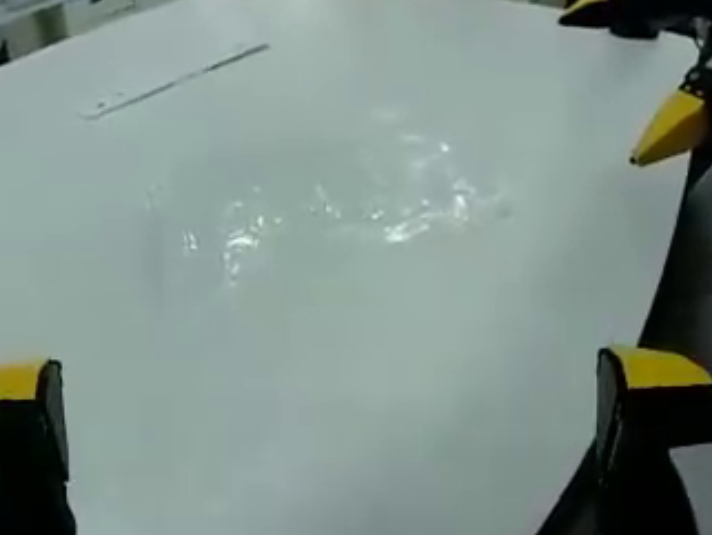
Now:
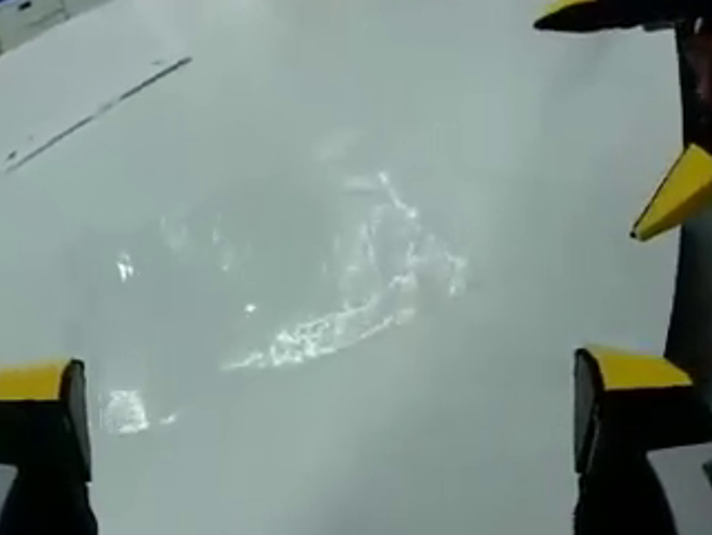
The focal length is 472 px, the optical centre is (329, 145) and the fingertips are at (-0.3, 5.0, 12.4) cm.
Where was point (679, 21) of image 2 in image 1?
[681, 18]
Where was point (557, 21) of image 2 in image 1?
[578, 18]
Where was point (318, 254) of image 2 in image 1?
[365, 206]
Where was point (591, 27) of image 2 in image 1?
[605, 24]
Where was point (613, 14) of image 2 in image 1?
[623, 11]
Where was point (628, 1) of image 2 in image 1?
[635, 0]
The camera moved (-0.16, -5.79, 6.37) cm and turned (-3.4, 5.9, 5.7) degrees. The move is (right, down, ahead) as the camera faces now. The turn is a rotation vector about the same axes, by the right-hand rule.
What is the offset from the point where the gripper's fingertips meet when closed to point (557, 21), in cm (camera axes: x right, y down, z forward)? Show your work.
Same point in image 1: (578, 18)
Lens distortion: too large to triangulate
Estimated depth ≈ 27.0 cm
Right of the camera ≈ 14.7 cm
Down from the camera ≈ -8.0 cm
Offset = (right, down, depth) - fingertips = (14.7, -8.0, 27.0) - (-0.3, 5.0, 12.4) = (15.0, -13.0, 14.6) cm
Between the fingers? no
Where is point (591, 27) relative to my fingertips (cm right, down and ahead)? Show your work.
Same point in image 1: (605, 24)
Lens distortion: too large to triangulate
Estimated depth ≈ 25.8 cm
Right of the camera ≈ 16.5 cm
Down from the camera ≈ -7.4 cm
Offset = (right, down, depth) - fingertips = (16.5, -7.4, 25.8) - (-0.3, 5.0, 12.4) = (16.8, -12.4, 13.4) cm
Between the fingers? no
